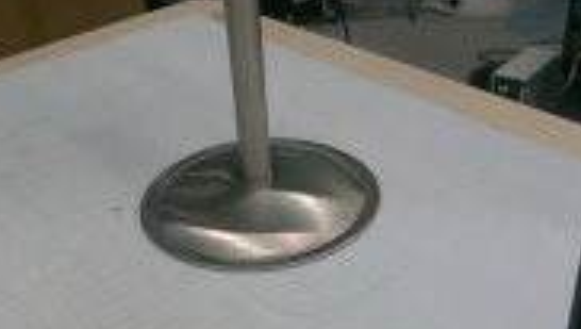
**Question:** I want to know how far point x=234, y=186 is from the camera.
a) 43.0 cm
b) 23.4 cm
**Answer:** a) 43.0 cm

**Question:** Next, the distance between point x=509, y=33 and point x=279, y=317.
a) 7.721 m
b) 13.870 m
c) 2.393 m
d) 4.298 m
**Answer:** c) 2.393 m

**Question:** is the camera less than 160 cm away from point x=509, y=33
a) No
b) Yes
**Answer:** a) No

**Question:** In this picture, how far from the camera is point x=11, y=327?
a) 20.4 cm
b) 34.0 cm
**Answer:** b) 34.0 cm

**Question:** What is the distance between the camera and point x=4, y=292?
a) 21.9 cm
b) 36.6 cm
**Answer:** b) 36.6 cm

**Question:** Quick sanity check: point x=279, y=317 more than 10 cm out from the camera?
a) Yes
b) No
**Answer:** a) Yes

